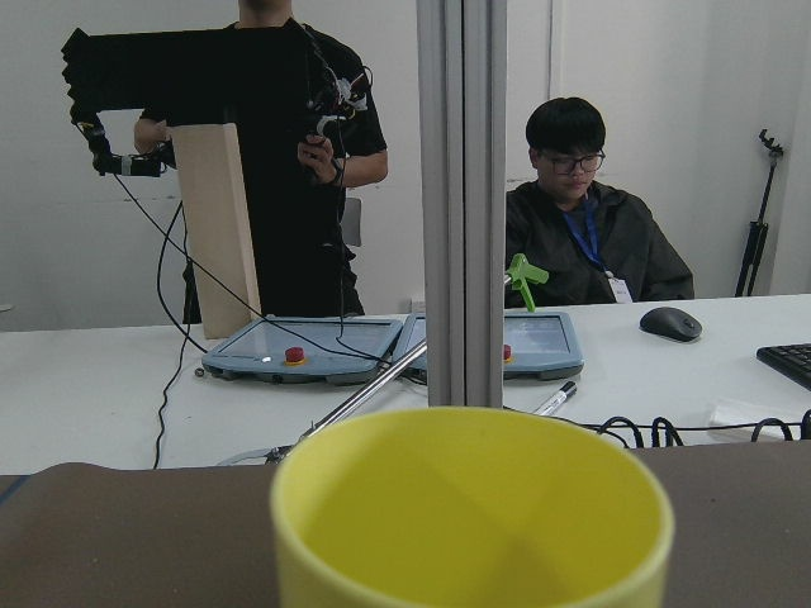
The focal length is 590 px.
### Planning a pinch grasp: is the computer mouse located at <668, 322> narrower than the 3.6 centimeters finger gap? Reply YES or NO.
NO

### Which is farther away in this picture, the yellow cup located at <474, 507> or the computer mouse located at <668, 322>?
the computer mouse

